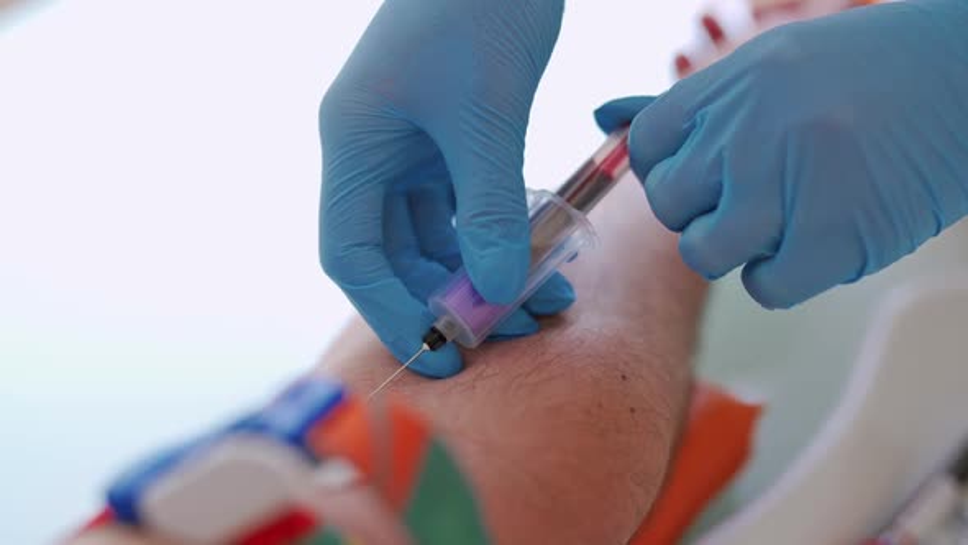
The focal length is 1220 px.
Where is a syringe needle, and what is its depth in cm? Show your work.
Location: (399, 371)
Edge pixels: (366, 399), (429, 347)
Size in pixels = sqrt((429 - 366)^2 + (399 - 347)^2) = 82 px
Real size: about 2.5 cm
Depth = focal length * real size / size in pixels = 1220 * 2.5 / 82 = 37.2 cm
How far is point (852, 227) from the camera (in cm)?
35.4
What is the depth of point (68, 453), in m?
0.495
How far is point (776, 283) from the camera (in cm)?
36.6
